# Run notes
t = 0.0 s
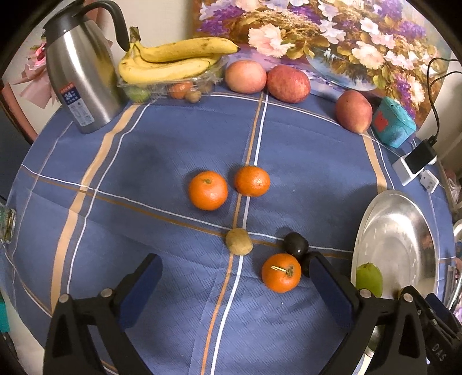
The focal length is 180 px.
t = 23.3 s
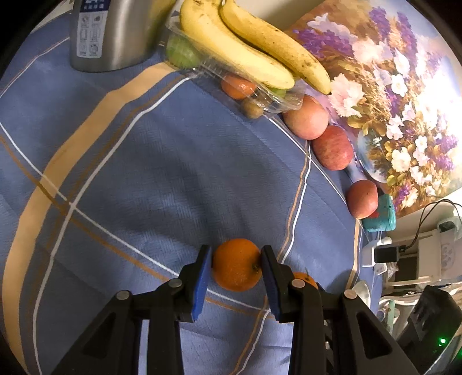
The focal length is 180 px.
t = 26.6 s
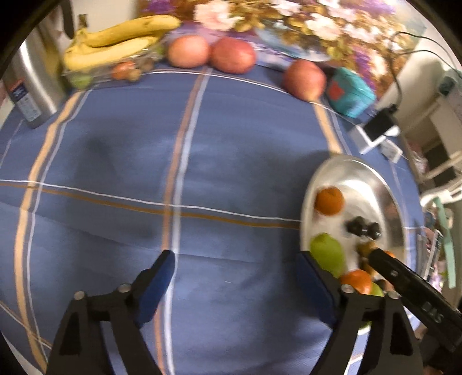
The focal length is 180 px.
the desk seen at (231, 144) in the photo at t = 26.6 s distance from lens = 19.4cm
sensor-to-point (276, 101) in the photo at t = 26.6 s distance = 23.9cm
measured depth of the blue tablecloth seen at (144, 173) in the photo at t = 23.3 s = 12.5cm
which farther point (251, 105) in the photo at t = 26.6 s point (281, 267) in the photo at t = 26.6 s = point (251, 105) in the photo at t = 26.6 s
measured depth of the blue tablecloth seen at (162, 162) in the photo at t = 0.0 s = 20.8cm
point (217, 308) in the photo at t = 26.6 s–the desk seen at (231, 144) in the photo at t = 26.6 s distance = 17.2cm
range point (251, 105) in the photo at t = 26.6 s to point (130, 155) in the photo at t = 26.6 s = 17.3cm
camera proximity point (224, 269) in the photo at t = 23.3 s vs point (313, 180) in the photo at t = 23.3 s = point (224, 269) in the photo at t = 23.3 s
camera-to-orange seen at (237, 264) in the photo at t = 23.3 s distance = 10.8cm
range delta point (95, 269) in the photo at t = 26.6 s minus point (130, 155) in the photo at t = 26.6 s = -4.2cm
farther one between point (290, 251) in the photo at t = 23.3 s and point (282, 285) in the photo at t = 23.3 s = point (290, 251) in the photo at t = 23.3 s
